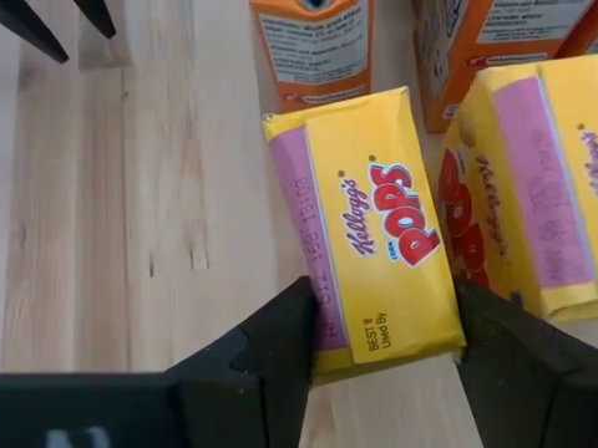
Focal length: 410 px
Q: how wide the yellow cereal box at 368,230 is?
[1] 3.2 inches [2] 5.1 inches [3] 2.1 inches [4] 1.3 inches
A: 4
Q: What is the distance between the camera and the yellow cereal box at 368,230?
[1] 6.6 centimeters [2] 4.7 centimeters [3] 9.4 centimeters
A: 3
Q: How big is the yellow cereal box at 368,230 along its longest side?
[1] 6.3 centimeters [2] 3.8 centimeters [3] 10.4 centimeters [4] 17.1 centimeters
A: 1
